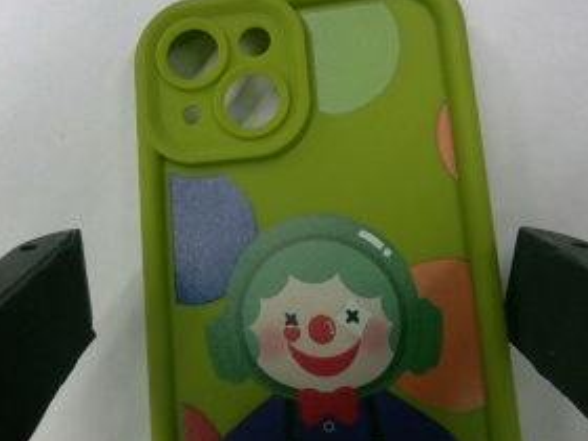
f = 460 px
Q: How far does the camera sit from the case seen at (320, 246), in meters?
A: 0.10 meters.
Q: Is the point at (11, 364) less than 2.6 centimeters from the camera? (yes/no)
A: No.
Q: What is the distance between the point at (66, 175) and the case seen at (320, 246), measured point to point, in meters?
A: 0.07 meters.
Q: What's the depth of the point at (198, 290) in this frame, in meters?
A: 0.10 meters.
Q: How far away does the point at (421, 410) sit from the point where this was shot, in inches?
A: 4 inches.
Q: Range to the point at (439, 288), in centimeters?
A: 10 centimeters.
